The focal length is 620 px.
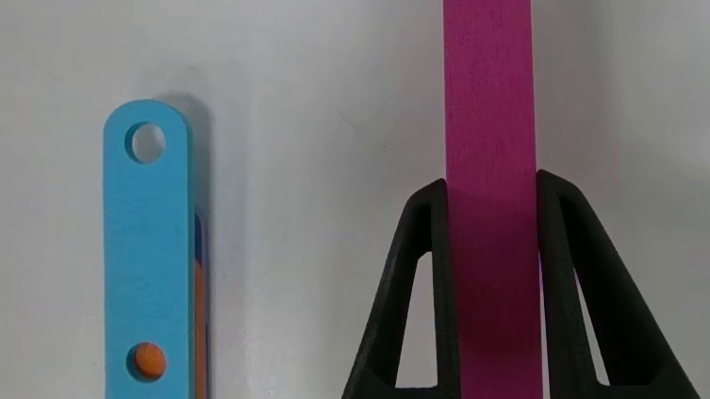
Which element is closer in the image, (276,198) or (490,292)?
(490,292)

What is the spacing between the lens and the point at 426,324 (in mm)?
146

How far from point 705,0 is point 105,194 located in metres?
0.146

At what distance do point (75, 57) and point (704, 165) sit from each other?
0.155 m

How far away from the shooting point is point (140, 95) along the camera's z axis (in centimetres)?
16.1

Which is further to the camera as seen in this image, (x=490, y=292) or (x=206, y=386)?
(x=206, y=386)

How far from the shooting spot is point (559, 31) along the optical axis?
14.2 centimetres

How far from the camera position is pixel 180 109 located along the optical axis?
0.159 metres

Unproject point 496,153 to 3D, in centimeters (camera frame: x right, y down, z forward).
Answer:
(2.9, -1.0, 12.4)

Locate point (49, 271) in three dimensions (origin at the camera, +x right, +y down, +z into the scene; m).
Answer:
(-0.075, 0.018, 0.164)

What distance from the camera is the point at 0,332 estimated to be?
0.166m

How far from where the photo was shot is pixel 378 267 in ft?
0.486

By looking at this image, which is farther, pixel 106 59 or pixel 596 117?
pixel 106 59

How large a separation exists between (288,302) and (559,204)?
71mm

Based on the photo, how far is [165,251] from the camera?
0.146m

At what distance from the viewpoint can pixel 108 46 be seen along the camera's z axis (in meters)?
0.163

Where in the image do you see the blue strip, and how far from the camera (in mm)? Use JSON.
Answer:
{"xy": [147, 329], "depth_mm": 146}

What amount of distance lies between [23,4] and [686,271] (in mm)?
175
